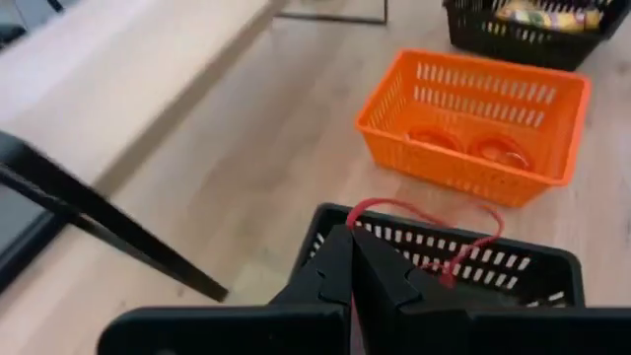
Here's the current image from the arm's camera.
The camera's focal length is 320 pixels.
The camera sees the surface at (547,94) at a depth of 26.6 cm.
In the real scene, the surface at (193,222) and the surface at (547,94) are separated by 33.6 cm, point to point.
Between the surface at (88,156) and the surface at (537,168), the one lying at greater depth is the surface at (537,168).
